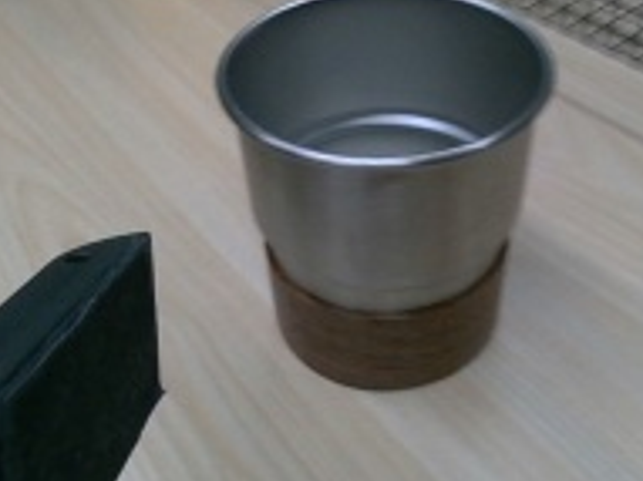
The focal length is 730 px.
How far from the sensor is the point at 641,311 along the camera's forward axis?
0.713ft

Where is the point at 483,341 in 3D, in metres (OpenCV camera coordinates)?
(0.046, 0.029, 0.206)

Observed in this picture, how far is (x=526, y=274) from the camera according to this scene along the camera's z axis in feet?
0.761

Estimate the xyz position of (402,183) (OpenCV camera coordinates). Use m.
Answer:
(0.017, -0.012, 0.147)

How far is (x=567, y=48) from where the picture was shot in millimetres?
329

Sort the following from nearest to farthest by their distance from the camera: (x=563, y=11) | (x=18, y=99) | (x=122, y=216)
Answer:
(x=122, y=216), (x=18, y=99), (x=563, y=11)

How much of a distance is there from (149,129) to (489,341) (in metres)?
0.167

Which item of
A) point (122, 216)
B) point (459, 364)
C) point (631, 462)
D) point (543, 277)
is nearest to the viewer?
point (631, 462)

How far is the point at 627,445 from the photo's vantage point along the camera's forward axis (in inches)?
7.35

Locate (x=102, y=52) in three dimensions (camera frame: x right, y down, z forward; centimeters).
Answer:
(-10.4, -9.0, 35.2)

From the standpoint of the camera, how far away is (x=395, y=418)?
198 millimetres

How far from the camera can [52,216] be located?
0.876 feet

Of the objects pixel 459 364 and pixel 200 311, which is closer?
pixel 459 364

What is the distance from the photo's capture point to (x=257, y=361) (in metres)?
0.216

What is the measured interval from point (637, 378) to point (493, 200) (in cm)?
8.1

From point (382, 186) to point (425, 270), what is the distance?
0.099 ft

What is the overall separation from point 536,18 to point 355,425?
240mm

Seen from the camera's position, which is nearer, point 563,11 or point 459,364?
point 459,364

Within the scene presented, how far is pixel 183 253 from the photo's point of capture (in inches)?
9.83

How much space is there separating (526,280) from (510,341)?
2.5 centimetres

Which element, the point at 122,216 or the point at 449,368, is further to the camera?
the point at 122,216

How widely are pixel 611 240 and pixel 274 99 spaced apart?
124mm

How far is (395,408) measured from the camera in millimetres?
201
